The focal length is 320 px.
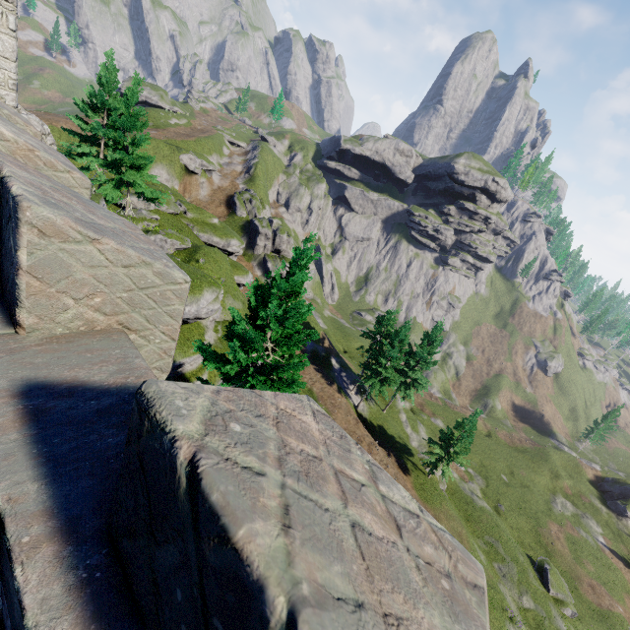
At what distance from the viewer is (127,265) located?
2.51 meters

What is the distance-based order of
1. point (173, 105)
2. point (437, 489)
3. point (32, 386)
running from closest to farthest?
point (32, 386) → point (437, 489) → point (173, 105)

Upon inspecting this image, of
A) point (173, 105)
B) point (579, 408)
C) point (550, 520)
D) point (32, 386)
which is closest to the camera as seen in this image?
point (32, 386)

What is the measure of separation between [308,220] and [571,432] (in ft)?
259

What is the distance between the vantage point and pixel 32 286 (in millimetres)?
2150

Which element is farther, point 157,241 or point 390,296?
point 390,296

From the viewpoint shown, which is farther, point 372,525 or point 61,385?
point 61,385

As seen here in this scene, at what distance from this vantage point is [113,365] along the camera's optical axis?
7.72 feet

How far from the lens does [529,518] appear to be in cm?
4416

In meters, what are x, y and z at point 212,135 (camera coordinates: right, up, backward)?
(-21.23, 37.07, -65.00)

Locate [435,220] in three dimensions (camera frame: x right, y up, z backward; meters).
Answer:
(29.48, 23.22, -77.00)

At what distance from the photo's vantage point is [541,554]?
39.7 meters

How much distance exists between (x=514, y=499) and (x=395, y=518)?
2345 inches

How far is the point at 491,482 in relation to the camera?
47.5 metres

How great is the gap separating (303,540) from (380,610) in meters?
0.27

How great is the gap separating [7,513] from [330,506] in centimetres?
145

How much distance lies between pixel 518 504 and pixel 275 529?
60.1 m

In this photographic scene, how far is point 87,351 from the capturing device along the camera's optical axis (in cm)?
237

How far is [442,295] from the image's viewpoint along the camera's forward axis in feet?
261

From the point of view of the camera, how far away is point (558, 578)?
34250mm

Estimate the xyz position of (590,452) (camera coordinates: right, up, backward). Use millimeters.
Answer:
(60595, -30243, -69375)

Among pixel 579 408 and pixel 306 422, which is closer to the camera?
pixel 306 422

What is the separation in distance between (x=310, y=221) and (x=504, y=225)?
49.2m
